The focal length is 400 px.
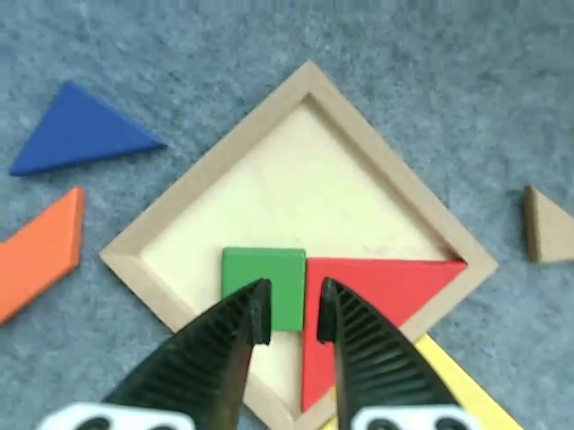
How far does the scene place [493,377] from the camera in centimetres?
18.3

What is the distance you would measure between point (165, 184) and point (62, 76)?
63mm

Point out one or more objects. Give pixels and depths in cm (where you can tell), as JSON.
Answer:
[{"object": "square wooden tray", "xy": [309, 79], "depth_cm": 16.9}, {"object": "tan wooden triangle", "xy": [544, 226], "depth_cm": 17.1}, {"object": "green square", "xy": [264, 274]}, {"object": "red triangle", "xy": [387, 285], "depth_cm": 17.2}]

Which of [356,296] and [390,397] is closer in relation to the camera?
[390,397]

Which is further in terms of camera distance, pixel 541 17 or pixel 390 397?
pixel 541 17

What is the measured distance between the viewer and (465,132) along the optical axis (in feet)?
0.587

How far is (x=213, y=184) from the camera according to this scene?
177 mm

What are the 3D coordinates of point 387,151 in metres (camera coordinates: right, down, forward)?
(0.038, -0.027, 0.172)

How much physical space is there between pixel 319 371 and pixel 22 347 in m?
0.132

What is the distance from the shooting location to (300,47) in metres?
0.176

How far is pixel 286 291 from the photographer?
0.169m

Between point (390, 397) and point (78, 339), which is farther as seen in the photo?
point (78, 339)

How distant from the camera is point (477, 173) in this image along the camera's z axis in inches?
7.07

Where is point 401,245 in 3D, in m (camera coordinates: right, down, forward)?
(0.046, 0.013, 0.179)

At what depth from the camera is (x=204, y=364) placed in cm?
8.8

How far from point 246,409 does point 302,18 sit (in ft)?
0.572

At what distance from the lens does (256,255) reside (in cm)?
16.9

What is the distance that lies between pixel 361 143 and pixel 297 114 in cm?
3.1
